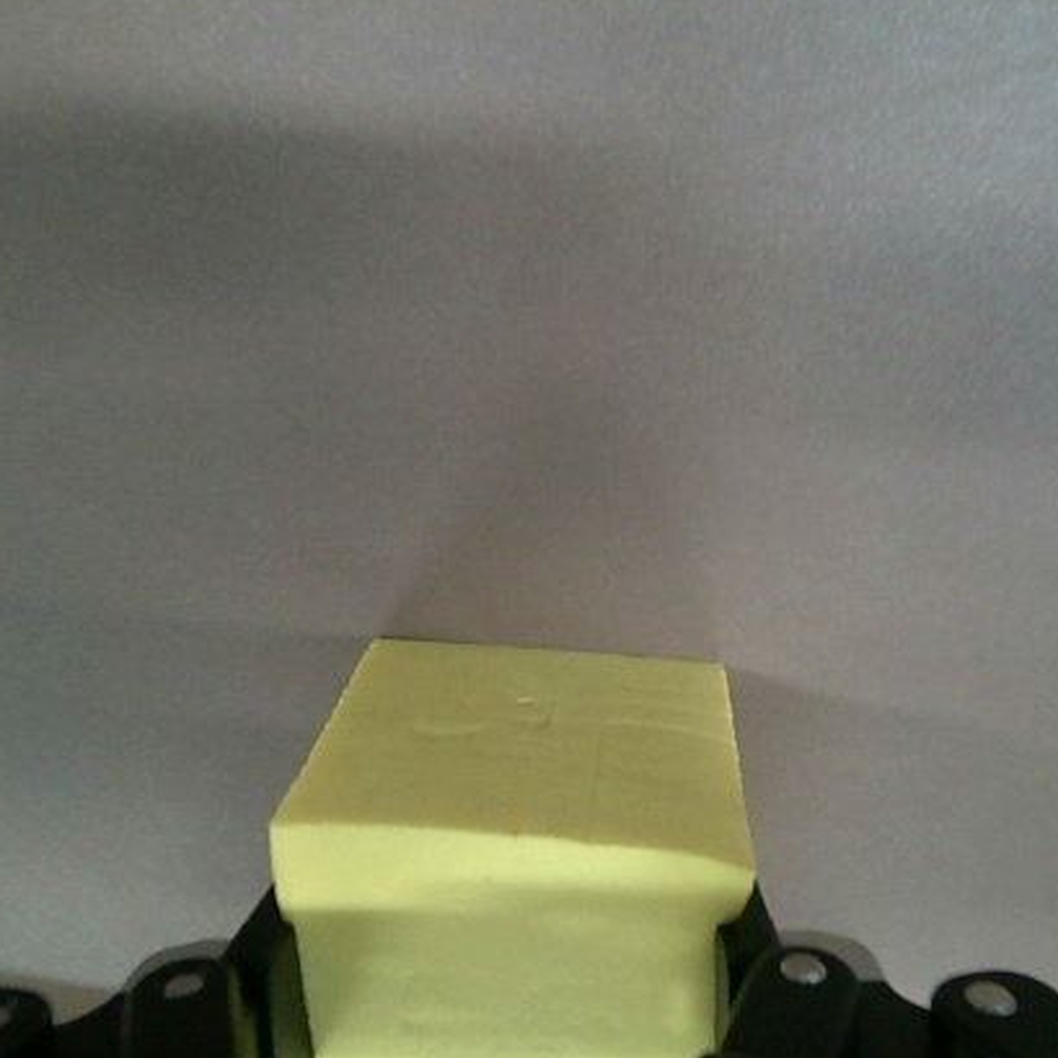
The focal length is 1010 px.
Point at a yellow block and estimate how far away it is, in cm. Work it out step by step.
Position in the image: (513, 842)
Edge pixels: (278, 884), (751, 884)
Size in the image = 751 - 278 = 473 px
Actual size ≈ 6.0 cm
Depth = focal length * actual size / size in the image = 1010 * 6.0 / 473 = 12.8 cm
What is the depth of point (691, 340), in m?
0.156
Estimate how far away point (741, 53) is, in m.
0.142
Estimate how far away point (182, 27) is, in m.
0.146
